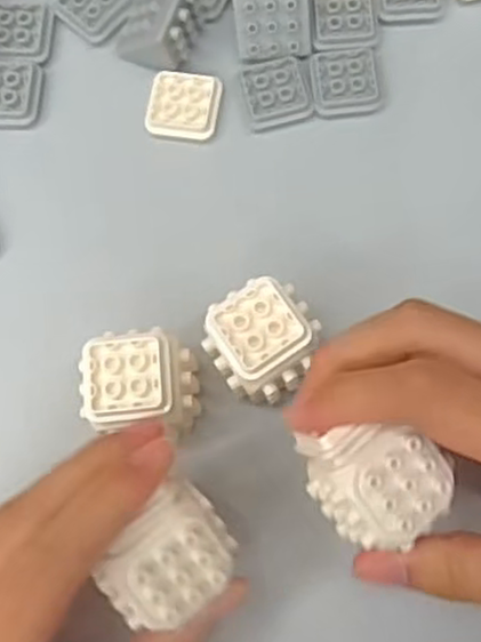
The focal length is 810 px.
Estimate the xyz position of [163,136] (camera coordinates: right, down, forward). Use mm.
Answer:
(-30, -74, 327)

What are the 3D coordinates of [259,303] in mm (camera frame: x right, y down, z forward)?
(7, -6, 266)

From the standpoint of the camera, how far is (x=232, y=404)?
29.8cm

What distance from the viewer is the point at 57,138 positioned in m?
0.332

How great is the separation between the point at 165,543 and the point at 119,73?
0.647ft

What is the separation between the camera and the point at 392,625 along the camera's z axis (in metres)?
0.282

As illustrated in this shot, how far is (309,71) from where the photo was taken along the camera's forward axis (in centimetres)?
32.1

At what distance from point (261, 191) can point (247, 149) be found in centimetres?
1.9

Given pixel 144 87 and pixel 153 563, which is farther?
pixel 144 87

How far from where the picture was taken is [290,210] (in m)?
0.312

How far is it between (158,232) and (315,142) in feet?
0.234

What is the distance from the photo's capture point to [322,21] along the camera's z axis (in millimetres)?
327

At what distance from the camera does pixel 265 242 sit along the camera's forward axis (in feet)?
1.014

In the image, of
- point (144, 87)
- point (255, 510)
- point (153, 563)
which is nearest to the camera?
point (153, 563)

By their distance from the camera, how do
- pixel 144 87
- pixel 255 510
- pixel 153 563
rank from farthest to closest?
pixel 144 87 → pixel 255 510 → pixel 153 563

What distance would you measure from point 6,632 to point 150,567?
0.039m

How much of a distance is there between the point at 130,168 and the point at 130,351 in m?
0.092

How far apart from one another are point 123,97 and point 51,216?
0.187ft

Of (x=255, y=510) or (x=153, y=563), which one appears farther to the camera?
(x=255, y=510)

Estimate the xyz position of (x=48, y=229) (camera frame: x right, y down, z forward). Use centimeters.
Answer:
(-7.3, -3.6, 32.2)

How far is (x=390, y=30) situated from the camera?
1.077ft

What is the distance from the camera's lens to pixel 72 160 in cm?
32.9
